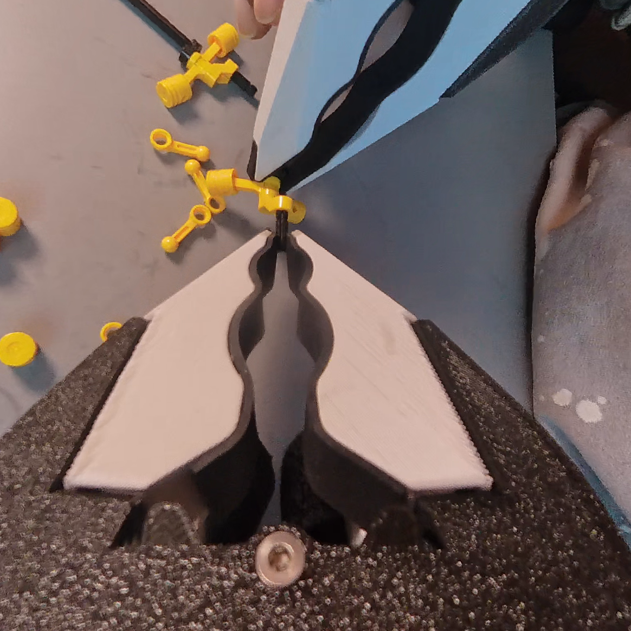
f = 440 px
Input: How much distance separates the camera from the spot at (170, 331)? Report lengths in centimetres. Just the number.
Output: 9.2
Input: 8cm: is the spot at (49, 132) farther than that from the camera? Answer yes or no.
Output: yes
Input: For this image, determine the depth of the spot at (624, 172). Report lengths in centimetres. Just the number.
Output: 22.8
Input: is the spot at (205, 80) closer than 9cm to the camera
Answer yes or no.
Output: no
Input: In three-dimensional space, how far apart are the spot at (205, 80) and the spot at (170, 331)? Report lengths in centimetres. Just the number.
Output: 12.5
